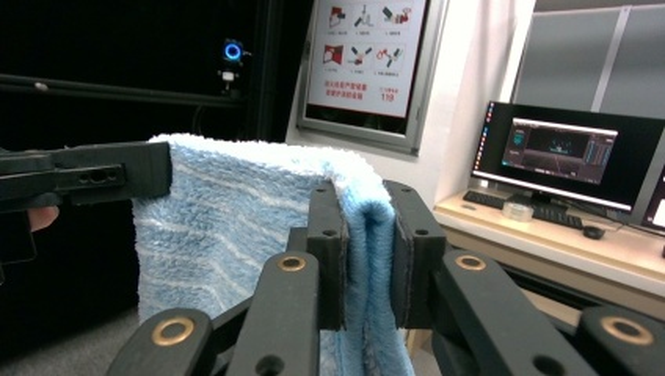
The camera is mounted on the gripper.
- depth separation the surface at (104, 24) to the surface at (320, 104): 0.55 m
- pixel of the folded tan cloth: Not in view
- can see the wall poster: Yes
